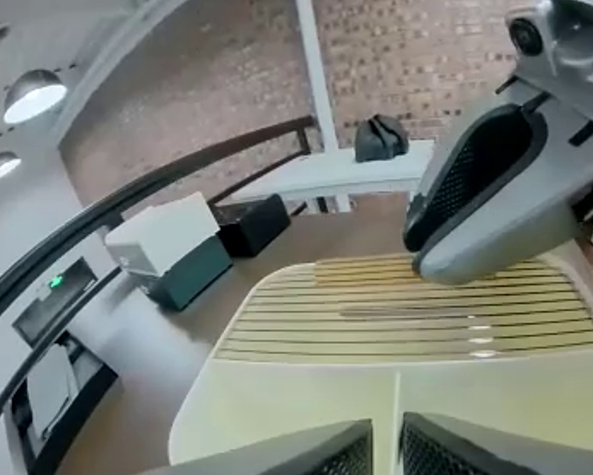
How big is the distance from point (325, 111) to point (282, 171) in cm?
82.3

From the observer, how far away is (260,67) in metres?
2.085

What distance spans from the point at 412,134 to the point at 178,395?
6.408 ft

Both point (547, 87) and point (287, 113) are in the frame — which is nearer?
point (547, 87)

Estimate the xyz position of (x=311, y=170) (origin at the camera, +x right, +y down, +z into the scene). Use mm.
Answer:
(60, -299, 1175)

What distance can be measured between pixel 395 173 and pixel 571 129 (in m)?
0.806

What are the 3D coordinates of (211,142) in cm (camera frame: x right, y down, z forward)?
(-88.6, -95.2, 273.2)

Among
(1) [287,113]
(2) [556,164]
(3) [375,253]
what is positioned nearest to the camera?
(2) [556,164]

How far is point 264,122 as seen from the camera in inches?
91.55

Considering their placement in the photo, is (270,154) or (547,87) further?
(270,154)

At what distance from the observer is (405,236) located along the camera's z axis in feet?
0.455

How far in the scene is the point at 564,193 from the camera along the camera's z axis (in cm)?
5.3

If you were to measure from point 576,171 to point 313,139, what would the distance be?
2.195 m

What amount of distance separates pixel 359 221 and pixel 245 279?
0.872 ft

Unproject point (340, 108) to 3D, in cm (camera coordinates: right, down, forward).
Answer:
(28.1, -97.6, 189.3)

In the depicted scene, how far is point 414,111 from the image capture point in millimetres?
1633

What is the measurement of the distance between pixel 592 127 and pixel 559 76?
36 millimetres

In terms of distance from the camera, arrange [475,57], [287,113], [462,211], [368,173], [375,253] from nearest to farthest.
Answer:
[462,211] → [375,253] → [368,173] → [475,57] → [287,113]

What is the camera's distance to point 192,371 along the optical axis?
0.340 m

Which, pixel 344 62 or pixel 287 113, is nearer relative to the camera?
pixel 344 62

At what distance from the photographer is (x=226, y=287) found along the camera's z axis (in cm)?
50.3

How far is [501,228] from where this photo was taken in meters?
0.074

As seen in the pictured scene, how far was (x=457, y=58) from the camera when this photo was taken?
4.342 feet
